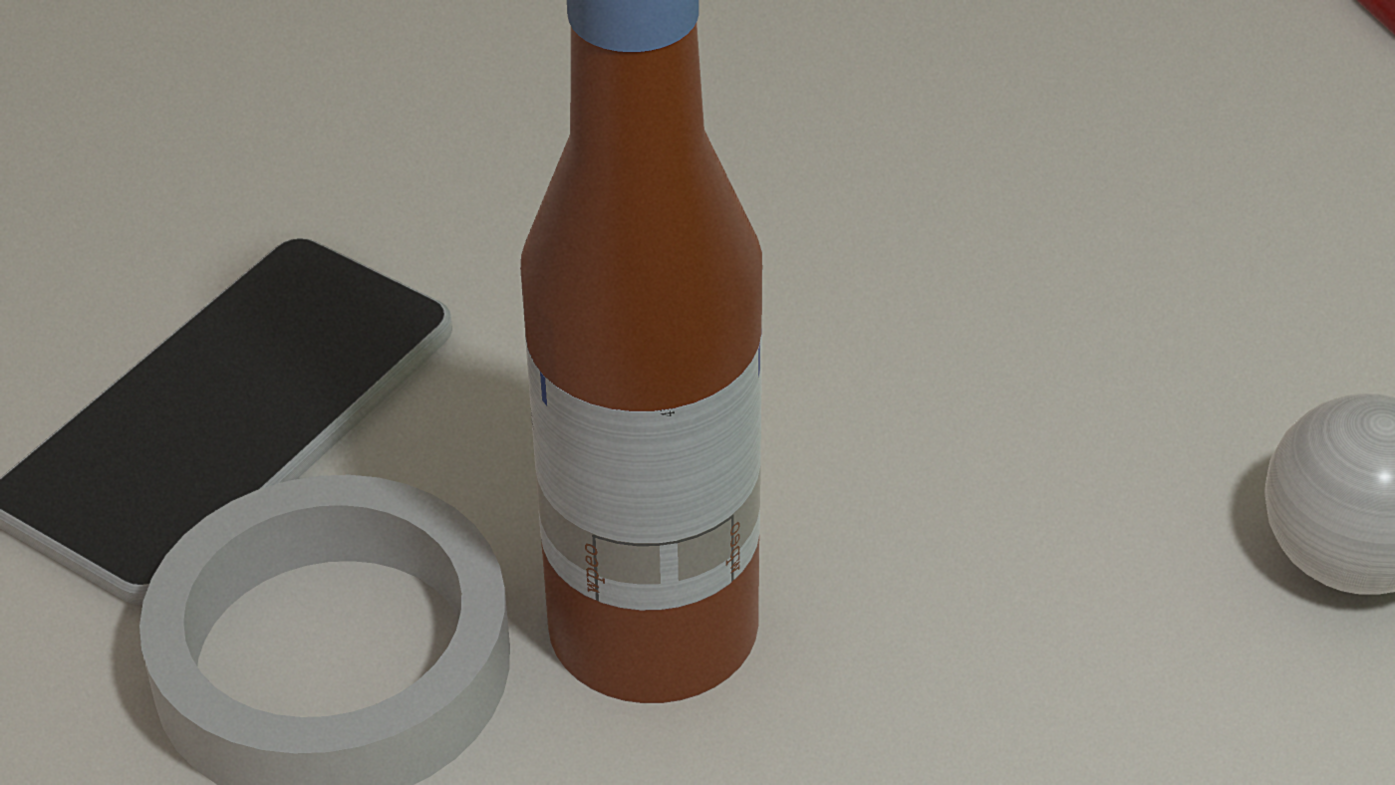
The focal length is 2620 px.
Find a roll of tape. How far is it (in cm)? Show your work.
Position in the image: (297, 540)
Opposite edges: (139, 630), (508, 630)
Apparent span = 508 - 139 = 369 px
Physical span ≈ 10.1 cm
Depth = focal length * physical span / apparent span = 2620 * 10.1 / 369 = 71.7 cm
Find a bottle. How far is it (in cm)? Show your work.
Position in the image: (645, 370)
Opposite edges: (526, 351), (761, 351)
Apparent span = 761 - 526 = 235 px
Physical span ≈ 5.9 cm
Depth = focal length * physical span / apparent span = 2620 * 5.9 / 235 = 65.8 cm
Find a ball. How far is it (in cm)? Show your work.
Position in the image: (1338, 493)
Opposite edges: (1329, 400), (1329, 586)
Apparent span = 586 - 400 = 186 px
Physical span ≈ 5.2 cm
Depth = focal length * physical span / apparent span = 2620 * 5.2 / 186 = 73.2 cm
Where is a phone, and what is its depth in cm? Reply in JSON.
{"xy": [220, 411], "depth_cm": 79.5}
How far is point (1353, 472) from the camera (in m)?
0.714
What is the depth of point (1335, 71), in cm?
92.1
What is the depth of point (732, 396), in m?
0.654
